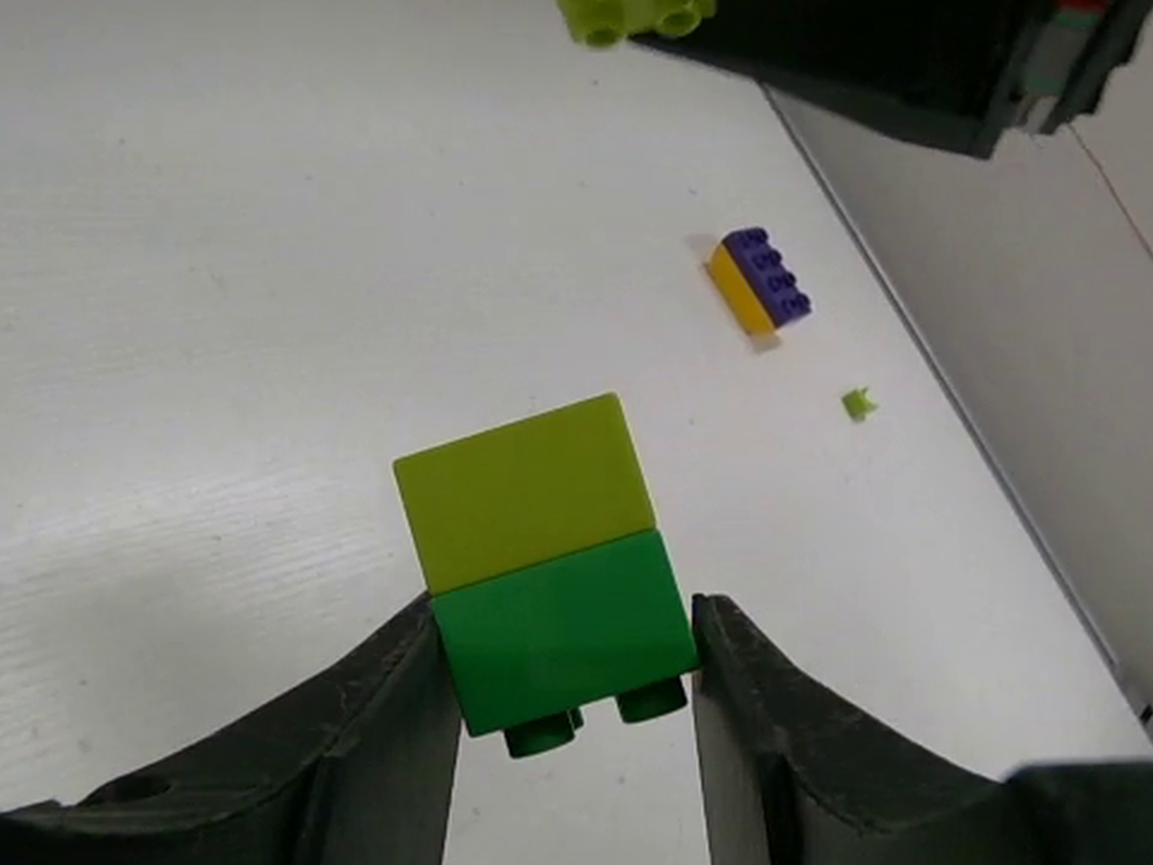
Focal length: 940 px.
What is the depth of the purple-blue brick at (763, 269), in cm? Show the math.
Physical span ~ 6.3 cm
Edge pixels: (740, 232), (796, 319)
Apparent span = sqrt((796 - 740)**2 + (319 - 232)**2) = 103 px
Distance = focal length * physical span / apparent span = 940 * 6.3 / 103 = 57.5 cm
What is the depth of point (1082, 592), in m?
0.75
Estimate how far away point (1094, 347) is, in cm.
69.5
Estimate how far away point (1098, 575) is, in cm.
73.9
